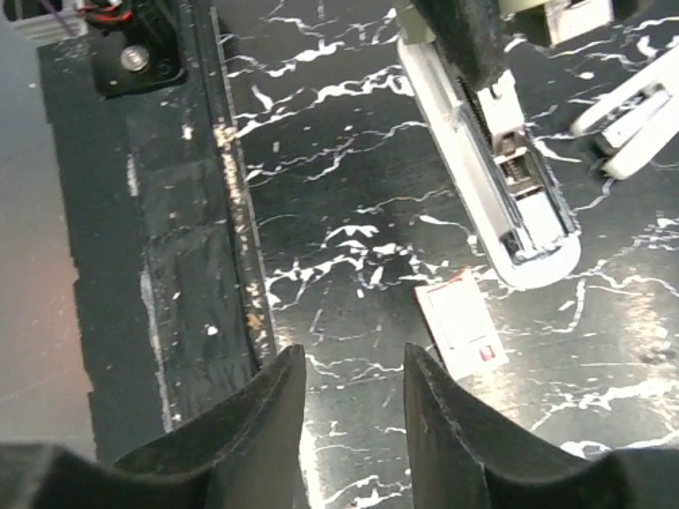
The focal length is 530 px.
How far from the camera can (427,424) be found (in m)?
0.10

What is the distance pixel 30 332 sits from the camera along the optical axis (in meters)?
0.39

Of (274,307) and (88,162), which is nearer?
(274,307)

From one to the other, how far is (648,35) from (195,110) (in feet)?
1.11

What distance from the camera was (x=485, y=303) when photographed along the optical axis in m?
0.36

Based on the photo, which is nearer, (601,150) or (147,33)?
(601,150)

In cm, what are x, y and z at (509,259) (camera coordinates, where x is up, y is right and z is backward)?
(-0.2, 5.6, -17.2)

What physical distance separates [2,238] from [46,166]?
63mm

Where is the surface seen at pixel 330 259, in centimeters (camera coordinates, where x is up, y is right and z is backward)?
(-0.4, -0.6, -37.5)

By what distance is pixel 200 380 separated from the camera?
1.214ft

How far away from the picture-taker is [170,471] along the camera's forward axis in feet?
0.21

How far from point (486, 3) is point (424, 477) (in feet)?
0.31

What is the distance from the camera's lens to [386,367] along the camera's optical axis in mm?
357

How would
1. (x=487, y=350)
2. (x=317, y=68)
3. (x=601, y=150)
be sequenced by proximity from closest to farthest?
(x=487, y=350), (x=601, y=150), (x=317, y=68)

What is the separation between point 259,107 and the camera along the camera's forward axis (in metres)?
0.40

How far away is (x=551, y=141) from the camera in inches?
14.79

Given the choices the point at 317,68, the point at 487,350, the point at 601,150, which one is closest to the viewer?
the point at 487,350

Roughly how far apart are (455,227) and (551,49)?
15.1 centimetres

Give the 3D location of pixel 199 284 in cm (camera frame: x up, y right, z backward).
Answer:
(-2.2, -10.0, -38.3)

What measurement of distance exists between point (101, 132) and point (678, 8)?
436 millimetres

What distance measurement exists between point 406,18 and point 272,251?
0.743 feet

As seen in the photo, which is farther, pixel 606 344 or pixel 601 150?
pixel 601 150

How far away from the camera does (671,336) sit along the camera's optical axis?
1.127 ft
